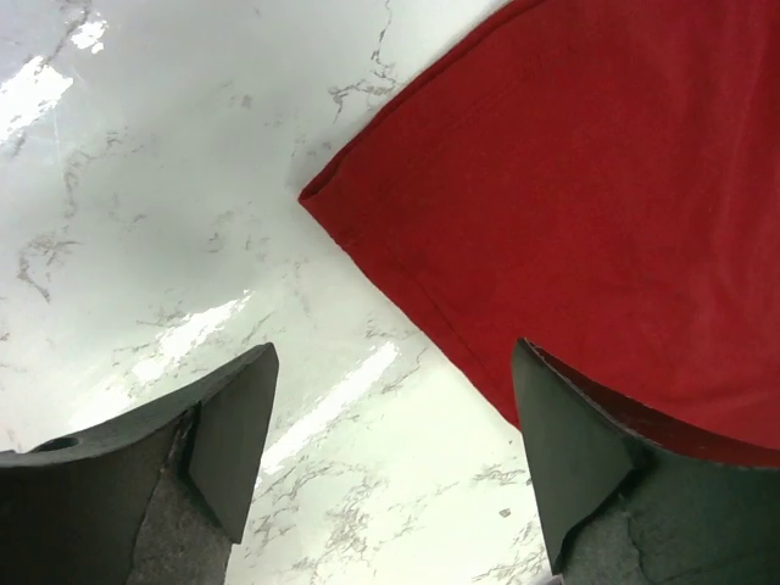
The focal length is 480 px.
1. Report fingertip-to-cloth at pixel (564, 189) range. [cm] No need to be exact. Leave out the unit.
12
